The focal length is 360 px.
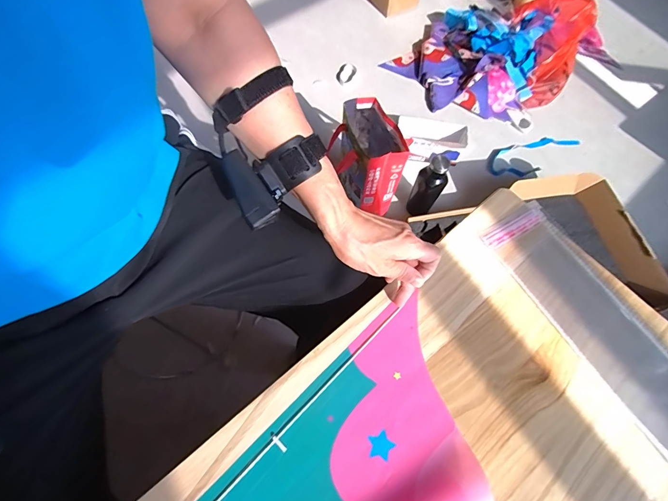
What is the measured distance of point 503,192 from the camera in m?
0.487

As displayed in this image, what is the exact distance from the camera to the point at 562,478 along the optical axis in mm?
348

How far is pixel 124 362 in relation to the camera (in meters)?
0.824

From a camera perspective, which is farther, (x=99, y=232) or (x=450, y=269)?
(x=450, y=269)

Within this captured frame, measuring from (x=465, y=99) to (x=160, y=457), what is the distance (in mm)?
1347

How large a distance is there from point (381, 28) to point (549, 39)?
623mm

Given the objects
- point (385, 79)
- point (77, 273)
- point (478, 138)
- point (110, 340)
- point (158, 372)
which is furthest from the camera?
point (385, 79)

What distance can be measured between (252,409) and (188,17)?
13.76 inches

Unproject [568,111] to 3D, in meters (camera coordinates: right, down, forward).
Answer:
(0.812, -0.481, 1.246)

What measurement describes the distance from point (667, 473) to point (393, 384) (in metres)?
0.280

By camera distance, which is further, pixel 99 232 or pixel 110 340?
pixel 110 340

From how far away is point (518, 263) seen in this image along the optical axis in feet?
1.452

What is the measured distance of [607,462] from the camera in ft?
1.166

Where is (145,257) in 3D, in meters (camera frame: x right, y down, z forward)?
(-0.217, 0.009, 0.406)

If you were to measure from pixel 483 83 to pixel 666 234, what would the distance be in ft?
2.454

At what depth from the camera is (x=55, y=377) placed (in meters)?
0.347

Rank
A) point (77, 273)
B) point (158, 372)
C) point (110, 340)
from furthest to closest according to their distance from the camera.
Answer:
point (158, 372) → point (110, 340) → point (77, 273)

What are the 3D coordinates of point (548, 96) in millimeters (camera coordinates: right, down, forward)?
(727, -523, 1220)

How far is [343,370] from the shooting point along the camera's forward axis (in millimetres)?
379

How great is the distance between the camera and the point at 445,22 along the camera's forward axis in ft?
4.635

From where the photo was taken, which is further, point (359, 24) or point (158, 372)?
point (359, 24)

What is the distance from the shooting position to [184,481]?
0.328 m

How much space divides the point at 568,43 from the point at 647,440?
1362 mm
